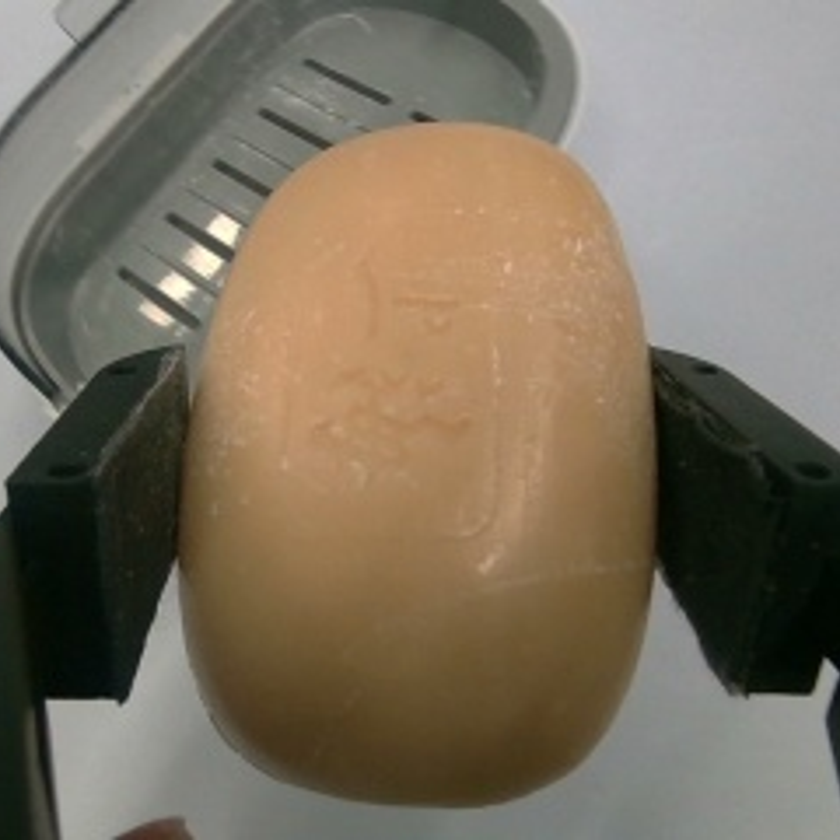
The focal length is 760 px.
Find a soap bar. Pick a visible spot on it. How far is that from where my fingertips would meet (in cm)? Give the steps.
Where the fingertips would meet: at (390, 387), depth ~ 10.8 cm
Soap bar: at (421, 474), depth ~ 8.0 cm
Ahead = object depth - fingertip depth = 8.0 - 10.8 = -2.8 cm
Right of the fingertips ~ 0.2 cm
Down from the fingertips ~ 1.0 cm
Distance = sqrt(ahead**2 + right**2 + down**2) = sqrt((-2.8)**2 + 0.2**2 + 1.0**2) = 3.0 cm
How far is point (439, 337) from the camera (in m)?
0.09
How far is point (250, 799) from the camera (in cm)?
17.4
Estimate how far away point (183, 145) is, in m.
0.17
